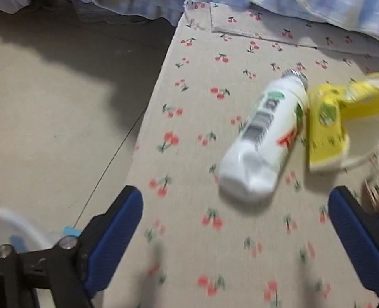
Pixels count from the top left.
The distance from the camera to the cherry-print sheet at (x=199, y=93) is 21.9 cm.
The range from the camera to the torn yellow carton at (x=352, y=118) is 16.8 cm.
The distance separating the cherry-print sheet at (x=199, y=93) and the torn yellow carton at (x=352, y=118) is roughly 13.2 cm.
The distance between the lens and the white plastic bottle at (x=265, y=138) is 16.0 cm.
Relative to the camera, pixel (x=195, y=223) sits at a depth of 17.0 cm.
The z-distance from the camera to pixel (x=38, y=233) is 16.8 cm.
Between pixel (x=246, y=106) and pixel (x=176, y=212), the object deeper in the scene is pixel (x=246, y=106).
